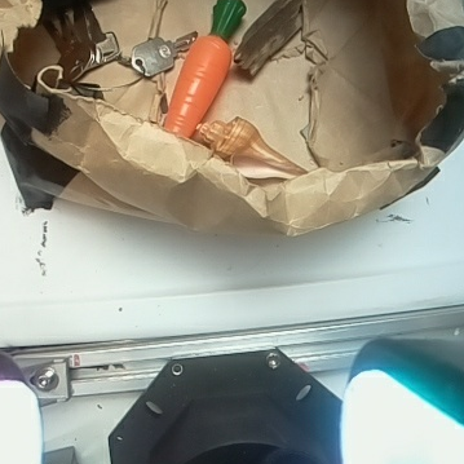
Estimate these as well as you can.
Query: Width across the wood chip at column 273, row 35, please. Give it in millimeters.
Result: 23 mm
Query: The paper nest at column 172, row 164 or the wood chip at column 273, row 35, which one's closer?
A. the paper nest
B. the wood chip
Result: A
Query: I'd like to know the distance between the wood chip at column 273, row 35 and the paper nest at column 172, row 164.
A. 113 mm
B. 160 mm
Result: B
